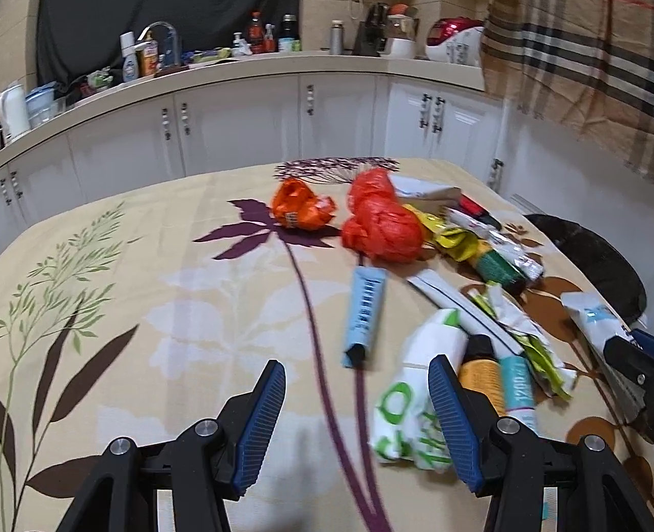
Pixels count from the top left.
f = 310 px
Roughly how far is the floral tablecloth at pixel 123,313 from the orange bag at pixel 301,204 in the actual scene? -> around 16.9 cm
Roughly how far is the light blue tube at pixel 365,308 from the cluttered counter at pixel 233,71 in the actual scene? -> around 101.9 cm
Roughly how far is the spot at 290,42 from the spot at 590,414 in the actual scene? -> around 178.0 cm
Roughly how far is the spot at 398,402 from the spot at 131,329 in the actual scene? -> around 18.0 cm
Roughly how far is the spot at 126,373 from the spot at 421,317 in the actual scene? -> around 19.1 cm
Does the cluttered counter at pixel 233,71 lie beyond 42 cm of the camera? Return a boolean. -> true
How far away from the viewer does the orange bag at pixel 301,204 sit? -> around 26.1 cm
